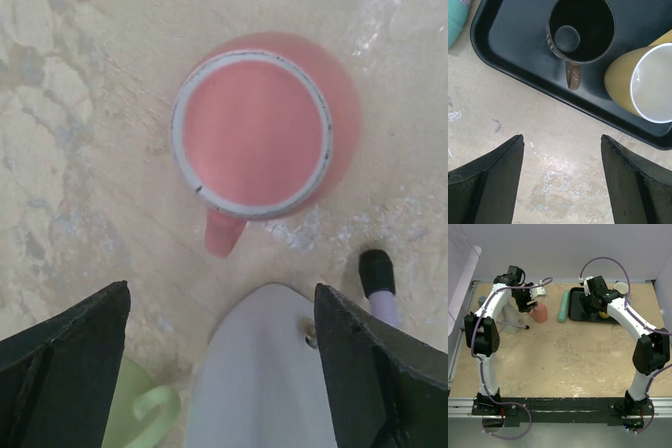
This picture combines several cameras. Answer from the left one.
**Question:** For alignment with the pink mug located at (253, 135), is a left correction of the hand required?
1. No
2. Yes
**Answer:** 1

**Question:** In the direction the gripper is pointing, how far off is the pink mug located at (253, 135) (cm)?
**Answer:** 3 centimeters.

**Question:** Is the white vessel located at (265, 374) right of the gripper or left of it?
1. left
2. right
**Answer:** 2

